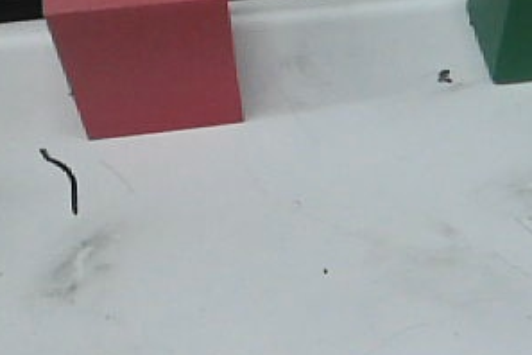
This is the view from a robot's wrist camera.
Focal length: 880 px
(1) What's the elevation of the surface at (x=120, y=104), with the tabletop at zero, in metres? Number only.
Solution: 0.017
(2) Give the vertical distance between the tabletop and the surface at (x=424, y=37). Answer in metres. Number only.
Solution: 0.000
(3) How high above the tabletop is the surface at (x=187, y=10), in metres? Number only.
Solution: 0.057
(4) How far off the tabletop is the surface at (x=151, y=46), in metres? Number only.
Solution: 0.043
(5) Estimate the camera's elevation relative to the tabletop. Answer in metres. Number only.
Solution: 0.260
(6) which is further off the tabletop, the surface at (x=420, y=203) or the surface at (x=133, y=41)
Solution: surface at (x=133, y=41)
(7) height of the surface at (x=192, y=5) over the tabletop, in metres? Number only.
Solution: 0.058
